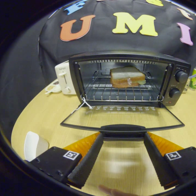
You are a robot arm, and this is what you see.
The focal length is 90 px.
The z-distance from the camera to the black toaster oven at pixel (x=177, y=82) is 152 mm.
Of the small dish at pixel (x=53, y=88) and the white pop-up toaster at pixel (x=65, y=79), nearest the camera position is the white pop-up toaster.
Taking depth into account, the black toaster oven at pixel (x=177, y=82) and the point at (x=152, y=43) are 501 mm apart.
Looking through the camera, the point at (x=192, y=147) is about 38 mm away.
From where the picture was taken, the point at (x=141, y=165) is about 112 mm away.
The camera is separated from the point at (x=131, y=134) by 129 mm.
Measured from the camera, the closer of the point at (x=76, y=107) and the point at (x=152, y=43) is the point at (x=76, y=107).
